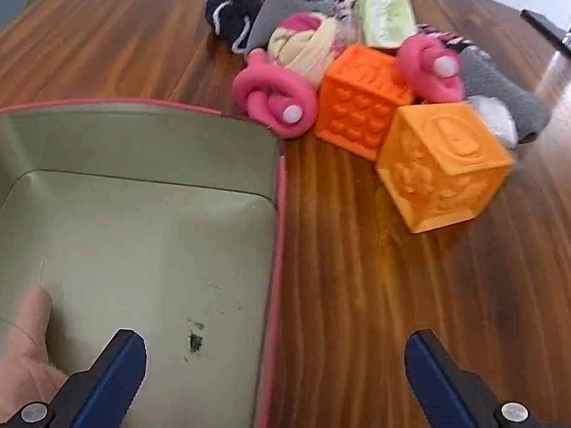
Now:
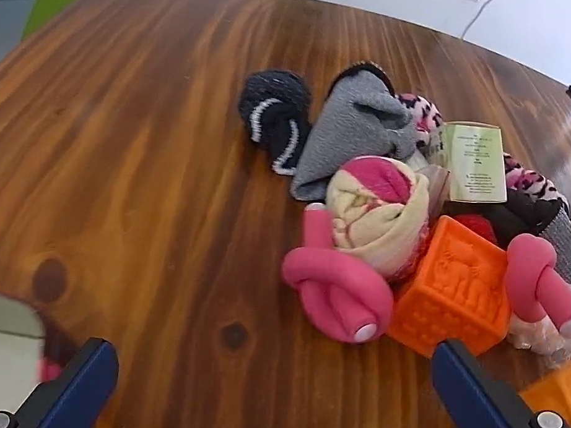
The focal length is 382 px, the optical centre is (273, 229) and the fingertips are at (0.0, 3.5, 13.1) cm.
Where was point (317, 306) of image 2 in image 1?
[258, 108]
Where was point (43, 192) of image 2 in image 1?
[54, 83]
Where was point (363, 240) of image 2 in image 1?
[288, 59]
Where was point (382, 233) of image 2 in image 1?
[300, 50]
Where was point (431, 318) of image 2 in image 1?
[349, 106]
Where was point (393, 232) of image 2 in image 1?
[308, 48]
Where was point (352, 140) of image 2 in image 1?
[284, 12]
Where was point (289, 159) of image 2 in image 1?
[243, 40]
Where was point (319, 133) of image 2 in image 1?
[262, 14]
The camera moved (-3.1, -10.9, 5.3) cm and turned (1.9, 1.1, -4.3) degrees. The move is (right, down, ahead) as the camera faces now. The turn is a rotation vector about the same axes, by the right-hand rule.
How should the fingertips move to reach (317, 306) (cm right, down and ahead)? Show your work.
In image 1: (258, 108)
Lens distortion: small
Corrected for the turn = (258, 108) rotated by (-1.9, -1.1, 4.3) degrees = (259, 121)
Parallax in y = 121 - 306 = -185 px
Pixels from centre = 121 - 229 = -108 px
Depth = (focal length * move down - pixels from centre * move ahead) / parallax = (382 * (-10.9) - (-108) * 5.3) / (-185) = (-4163.8 - (-572.4)) / (-185) = -3591.4 / (-185) = 19.4 cm
Right of the camera = (x - centre x) * depth / focal length = (317 - 273) * 19.4 / 382 = 2.2 cm
Down from the camera = (y - centre y) * depth / focal length = (306 - 229) * 19.4 / 382 = 3.9 cm
From the fingertips = (right, down, depth) - fingertips = (2.2, 3.9, 19.4) - (0.0, 3.5, 13.1) = (2.2, 0.4, 6.3) cm
Between the fingers? no
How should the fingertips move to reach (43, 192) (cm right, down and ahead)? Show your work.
In image 1: (54, 83)
Lens distortion: too large to triangulate
Depth: about 22.9 cm
Right of the camera: about -16.0 cm
Down from the camera: about -2.6 cm
From the fingertips = (right, down, depth) - fingertips = (-16.0, -2.6, 22.9) - (0.0, 3.5, 13.1) = (-16.0, -6.1, 9.8) cm
Between the fingers? no
